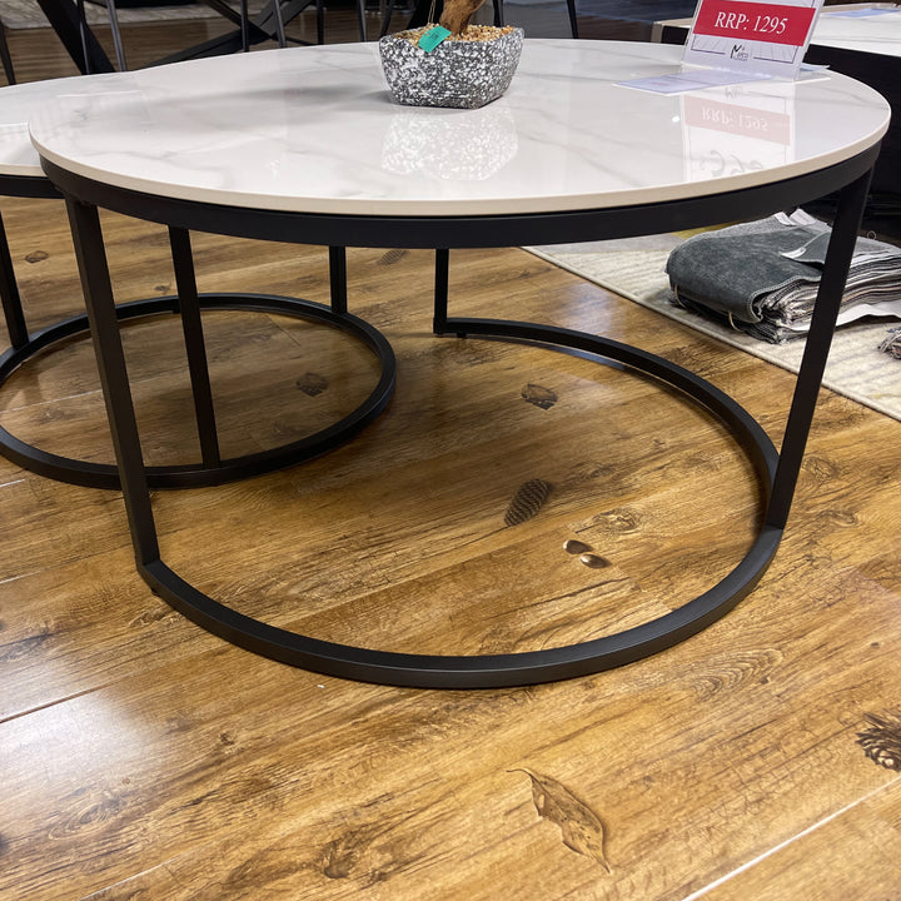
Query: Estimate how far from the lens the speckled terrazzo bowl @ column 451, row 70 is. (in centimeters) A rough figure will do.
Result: Approximately 149 centimetres
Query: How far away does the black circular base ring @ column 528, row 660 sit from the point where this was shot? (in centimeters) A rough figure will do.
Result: Approximately 147 centimetres
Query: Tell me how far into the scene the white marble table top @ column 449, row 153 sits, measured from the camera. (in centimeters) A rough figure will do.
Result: Approximately 134 centimetres
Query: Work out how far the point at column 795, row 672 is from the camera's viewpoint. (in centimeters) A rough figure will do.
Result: Approximately 148 centimetres
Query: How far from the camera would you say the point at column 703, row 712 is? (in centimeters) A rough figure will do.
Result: Approximately 143 centimetres
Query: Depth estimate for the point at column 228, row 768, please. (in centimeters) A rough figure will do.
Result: Approximately 137 centimetres
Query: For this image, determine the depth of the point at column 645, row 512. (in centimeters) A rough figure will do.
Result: Approximately 174 centimetres
